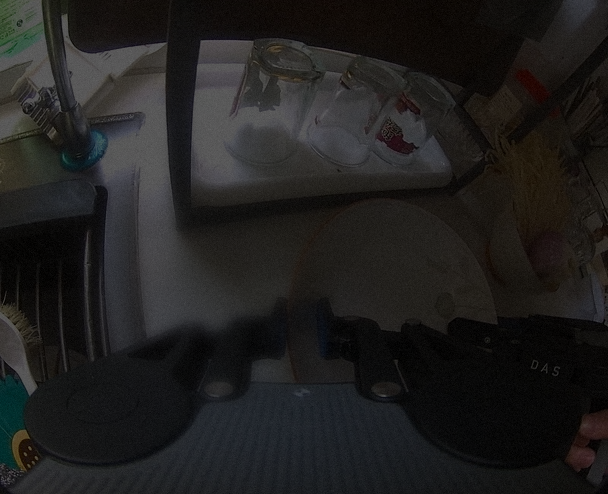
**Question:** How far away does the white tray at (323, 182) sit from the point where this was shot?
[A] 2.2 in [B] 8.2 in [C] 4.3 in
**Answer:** B

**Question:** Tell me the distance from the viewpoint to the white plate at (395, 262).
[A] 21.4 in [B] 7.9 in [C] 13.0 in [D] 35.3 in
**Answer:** B

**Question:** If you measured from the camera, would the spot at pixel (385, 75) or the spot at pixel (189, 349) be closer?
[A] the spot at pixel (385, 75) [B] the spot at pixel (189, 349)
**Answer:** B

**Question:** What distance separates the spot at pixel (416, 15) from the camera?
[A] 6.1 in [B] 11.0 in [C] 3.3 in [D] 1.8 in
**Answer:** A

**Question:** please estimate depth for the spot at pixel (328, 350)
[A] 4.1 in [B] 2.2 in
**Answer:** A

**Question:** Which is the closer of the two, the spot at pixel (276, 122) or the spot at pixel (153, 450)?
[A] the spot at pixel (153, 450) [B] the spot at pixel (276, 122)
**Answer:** A

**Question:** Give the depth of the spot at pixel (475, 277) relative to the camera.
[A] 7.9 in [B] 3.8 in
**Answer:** A

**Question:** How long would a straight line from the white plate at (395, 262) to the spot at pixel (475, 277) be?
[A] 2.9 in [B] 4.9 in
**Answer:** A

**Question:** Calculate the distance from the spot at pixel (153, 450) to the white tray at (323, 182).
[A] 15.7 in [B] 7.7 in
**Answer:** B

